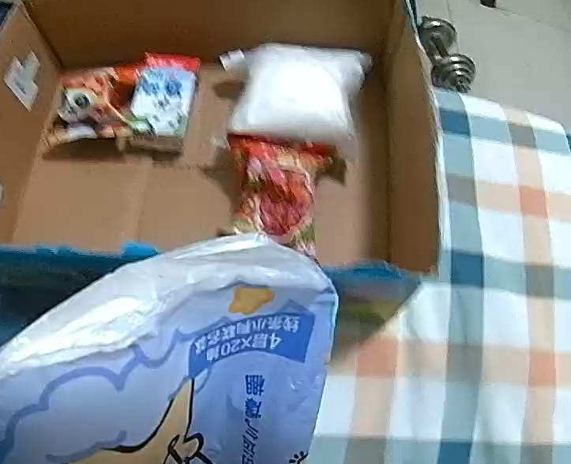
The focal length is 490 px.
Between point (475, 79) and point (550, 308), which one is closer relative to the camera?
point (550, 308)

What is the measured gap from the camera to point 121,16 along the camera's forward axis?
1.211 feet

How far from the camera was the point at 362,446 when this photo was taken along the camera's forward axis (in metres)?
0.274

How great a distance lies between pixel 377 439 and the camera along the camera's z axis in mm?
277

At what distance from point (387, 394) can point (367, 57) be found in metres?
0.262

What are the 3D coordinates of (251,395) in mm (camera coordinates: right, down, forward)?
(-5, 25, 72)

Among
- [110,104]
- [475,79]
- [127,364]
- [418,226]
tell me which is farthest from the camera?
[475,79]

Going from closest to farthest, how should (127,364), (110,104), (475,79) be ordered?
(127,364) → (110,104) → (475,79)

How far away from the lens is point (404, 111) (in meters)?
0.325

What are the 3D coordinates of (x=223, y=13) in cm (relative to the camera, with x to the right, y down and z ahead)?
(-4.2, -18.1, 37.1)

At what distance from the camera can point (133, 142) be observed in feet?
1.150

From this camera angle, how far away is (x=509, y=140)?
372 millimetres

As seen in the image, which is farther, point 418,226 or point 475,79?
point 475,79

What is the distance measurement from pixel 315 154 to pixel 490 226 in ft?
0.451

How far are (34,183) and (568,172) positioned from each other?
1.430 feet

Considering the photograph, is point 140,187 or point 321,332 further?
point 140,187

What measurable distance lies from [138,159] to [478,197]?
254mm

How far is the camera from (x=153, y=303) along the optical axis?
0.200ft

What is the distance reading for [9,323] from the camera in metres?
0.296

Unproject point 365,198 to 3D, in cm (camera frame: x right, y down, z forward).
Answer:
(5.6, -2.4, 34.0)

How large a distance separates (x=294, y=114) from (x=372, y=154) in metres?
0.070

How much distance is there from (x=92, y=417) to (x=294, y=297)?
33 millimetres

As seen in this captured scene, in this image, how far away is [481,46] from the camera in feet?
4.652
